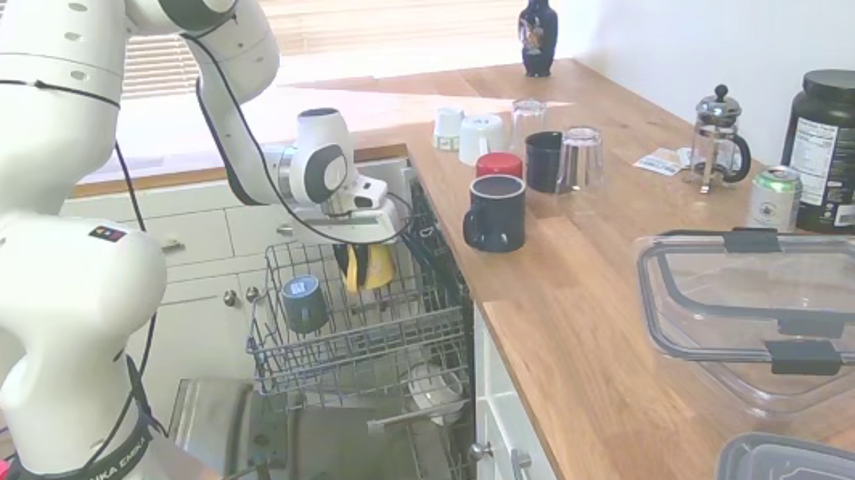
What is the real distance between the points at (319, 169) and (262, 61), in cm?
21.2
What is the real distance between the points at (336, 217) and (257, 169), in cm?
20.0
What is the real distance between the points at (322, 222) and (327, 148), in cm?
20.3
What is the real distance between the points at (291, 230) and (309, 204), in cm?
7.0
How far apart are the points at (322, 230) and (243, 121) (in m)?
0.281
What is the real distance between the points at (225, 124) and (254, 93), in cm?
9.7
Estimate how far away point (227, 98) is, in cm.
85.3
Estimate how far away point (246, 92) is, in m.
0.832
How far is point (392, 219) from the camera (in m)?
1.117
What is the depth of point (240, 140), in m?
0.939
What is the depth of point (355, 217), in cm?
111.3
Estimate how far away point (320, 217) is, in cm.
113.0
